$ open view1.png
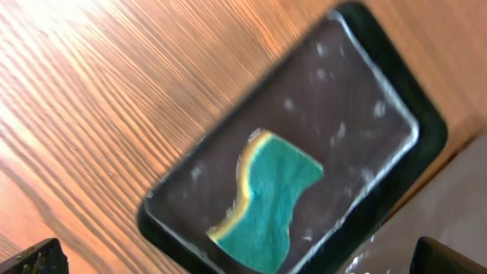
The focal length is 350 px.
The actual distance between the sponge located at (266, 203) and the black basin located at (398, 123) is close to 6.4 inches.
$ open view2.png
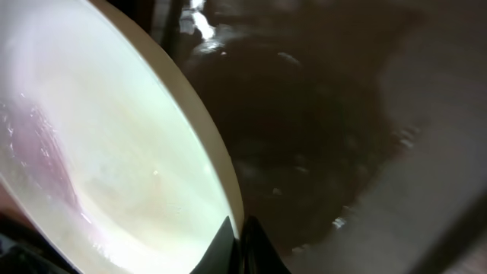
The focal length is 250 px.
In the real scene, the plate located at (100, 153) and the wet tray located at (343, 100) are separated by 6.8 inches, point to point.
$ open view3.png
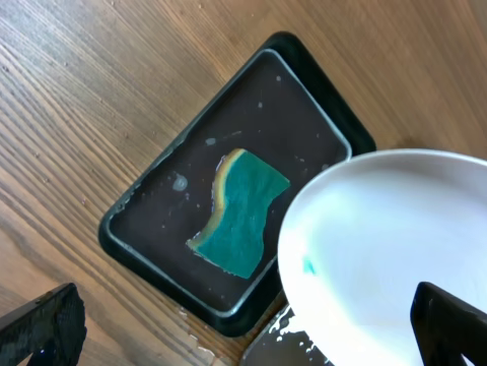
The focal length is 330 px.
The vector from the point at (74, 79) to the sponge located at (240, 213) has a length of 7.8 inches.
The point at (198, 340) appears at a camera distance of 14.0 inches.
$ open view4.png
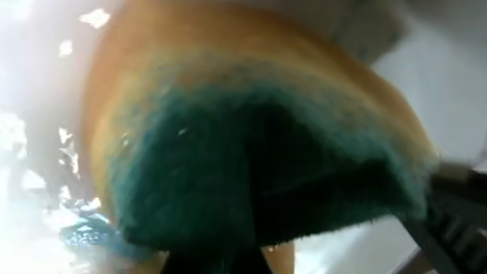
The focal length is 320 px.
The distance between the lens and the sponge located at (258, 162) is 3.2 inches.
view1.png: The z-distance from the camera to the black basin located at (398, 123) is 14.2 inches.
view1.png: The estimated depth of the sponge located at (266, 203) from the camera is 13.2 inches.
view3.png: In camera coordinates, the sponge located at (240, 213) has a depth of 13.7 inches.
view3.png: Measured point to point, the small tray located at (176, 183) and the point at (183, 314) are 5.5 inches apart.
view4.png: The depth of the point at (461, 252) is 4.4 inches.
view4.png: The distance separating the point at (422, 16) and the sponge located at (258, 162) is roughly 2.6 inches.
